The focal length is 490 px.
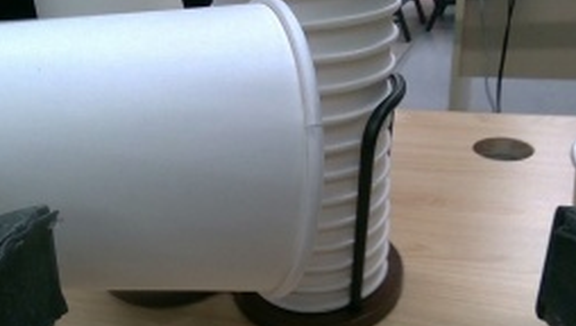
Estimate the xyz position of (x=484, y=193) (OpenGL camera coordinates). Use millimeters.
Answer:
(150, -24, -389)

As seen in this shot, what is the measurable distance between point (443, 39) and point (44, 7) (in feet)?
10.967

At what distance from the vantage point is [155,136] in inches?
4.47

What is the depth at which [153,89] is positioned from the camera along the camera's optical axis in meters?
0.115

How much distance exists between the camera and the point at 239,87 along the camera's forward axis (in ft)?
0.386

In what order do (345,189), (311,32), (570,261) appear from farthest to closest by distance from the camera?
(345,189), (311,32), (570,261)

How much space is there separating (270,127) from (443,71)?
2.788m

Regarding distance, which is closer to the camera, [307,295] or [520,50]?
[307,295]

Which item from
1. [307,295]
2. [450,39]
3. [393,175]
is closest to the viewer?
[307,295]

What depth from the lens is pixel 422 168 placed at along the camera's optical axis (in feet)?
1.417

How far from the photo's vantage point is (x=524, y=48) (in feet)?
5.023

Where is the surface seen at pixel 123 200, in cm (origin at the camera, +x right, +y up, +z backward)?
(-3.9, -0.9, -11.4)

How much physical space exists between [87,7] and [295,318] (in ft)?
0.631

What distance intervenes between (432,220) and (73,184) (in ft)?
0.972

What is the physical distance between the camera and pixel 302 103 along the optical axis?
0.388ft

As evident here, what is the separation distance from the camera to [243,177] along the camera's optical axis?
0.117m

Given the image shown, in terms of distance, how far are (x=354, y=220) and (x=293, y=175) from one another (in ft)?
0.432

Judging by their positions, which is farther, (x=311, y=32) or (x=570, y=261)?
(x=311, y=32)

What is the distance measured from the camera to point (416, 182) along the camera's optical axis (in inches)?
16.21

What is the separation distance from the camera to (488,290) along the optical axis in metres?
0.292

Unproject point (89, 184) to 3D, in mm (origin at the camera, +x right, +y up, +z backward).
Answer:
(-46, -5, -111)

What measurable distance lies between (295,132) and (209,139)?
0.067 ft

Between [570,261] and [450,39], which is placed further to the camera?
[450,39]
